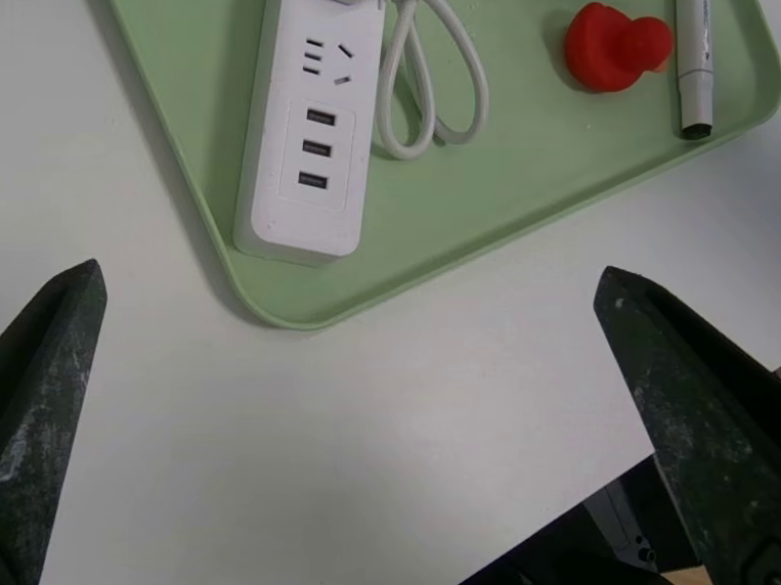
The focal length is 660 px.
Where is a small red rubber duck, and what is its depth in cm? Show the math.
Position in the image: (617, 46)
Endpoints: (565, 38), (666, 65)
Span in the image = √((666 − 565)² + (65 − 38)²) = 105 px
Physical span ≈ 5.2 cm
Depth = focal length × physical span ÷ span in the image = 660 × 5.2 ÷ 105 = 32.7 cm
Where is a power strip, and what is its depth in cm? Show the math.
Position in the image: (317, 56)
Endpoints: (254, 94), (373, 108)
Span in the image = √((373 − 254)² + (108 − 94)²) = 120 px
Physical span ≈ 5.1 cm
Depth = focal length × physical span ÷ span in the image = 660 × 5.1 ÷ 120 = 28.0 cm
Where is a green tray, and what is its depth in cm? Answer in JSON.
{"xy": [572, 143], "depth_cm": 35.8}
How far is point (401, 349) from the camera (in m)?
0.317
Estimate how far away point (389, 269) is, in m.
0.315
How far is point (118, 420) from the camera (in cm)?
27.2
